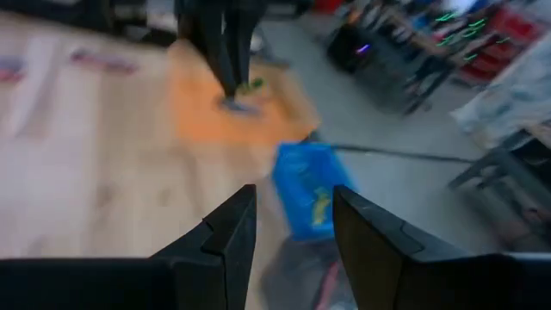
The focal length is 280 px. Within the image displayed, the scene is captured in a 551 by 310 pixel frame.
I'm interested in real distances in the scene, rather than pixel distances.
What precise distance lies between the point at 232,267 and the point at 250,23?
0.785 feet

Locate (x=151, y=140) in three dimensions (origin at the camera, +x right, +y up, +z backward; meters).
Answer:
(-0.176, 0.017, -0.404)

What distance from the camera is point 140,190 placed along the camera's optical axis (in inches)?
13.50

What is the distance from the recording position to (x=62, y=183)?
307mm

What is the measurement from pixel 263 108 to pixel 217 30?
14.17 inches

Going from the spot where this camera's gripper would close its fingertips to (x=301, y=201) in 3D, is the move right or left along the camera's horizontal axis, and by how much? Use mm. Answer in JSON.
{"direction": "right", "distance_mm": 26}

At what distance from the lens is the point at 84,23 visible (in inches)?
19.87

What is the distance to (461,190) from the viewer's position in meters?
2.70

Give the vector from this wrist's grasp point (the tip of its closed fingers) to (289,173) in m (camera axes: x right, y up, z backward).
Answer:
(0.012, -0.012, -0.295)

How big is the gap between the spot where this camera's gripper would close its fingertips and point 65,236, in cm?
28.0

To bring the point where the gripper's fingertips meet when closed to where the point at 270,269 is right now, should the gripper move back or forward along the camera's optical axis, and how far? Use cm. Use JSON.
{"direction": "forward", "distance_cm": 23.7}

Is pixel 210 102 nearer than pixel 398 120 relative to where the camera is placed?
Yes

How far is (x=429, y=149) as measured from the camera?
3.06 m

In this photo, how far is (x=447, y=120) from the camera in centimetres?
406.5

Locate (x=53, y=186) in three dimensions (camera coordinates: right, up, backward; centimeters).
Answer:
(-23.9, -3.7, -30.1)

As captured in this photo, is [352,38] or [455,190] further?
[352,38]

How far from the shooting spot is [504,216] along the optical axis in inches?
106.07

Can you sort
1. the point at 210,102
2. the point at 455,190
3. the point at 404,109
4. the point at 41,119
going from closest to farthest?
1. the point at 41,119
2. the point at 210,102
3. the point at 455,190
4. the point at 404,109

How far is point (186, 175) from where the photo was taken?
1.279 ft

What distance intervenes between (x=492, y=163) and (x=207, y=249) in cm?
308.6

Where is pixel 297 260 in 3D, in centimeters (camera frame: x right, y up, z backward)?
(3.1, -14.3, -37.1)

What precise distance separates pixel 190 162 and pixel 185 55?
0.30m

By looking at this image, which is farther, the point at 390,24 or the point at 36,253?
the point at 390,24

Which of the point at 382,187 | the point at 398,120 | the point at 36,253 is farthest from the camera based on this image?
the point at 398,120

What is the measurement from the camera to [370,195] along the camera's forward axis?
79.22 inches

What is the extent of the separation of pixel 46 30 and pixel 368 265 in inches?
24.17

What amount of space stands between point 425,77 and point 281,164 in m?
3.60
